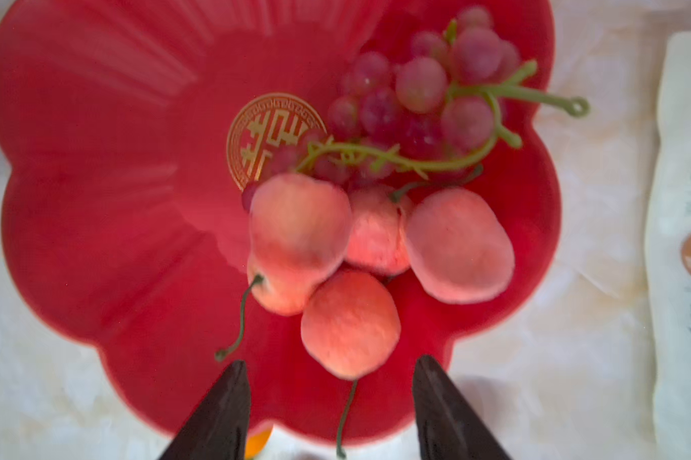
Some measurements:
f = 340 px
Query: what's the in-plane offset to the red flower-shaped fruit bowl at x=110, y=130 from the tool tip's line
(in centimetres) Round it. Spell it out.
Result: Left: twelve centimetres / up: three centimetres
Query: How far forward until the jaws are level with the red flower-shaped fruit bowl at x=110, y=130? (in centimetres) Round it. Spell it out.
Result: Eleven centimetres
